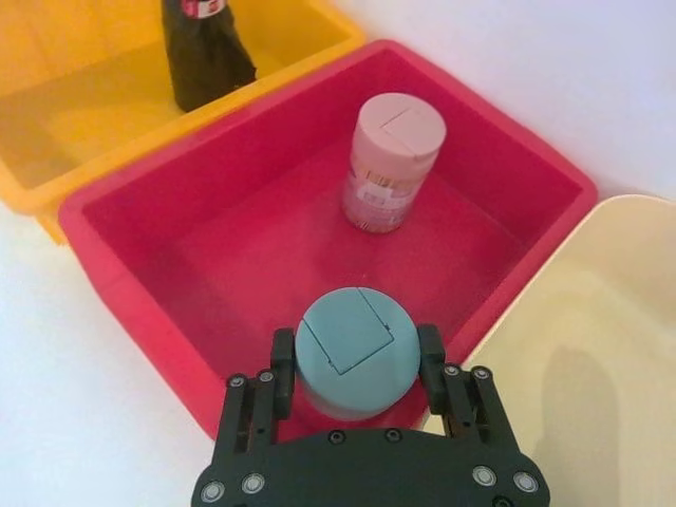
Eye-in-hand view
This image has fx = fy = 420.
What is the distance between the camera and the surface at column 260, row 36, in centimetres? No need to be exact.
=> approximately 35 centimetres
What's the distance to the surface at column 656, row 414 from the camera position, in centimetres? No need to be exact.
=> approximately 25 centimetres
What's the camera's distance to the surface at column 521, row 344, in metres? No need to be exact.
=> approximately 0.26 metres
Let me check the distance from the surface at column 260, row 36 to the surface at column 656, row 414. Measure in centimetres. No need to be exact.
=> approximately 40 centimetres
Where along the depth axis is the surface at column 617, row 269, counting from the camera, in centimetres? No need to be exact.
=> approximately 28 centimetres
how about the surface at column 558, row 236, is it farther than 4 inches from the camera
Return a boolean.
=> true
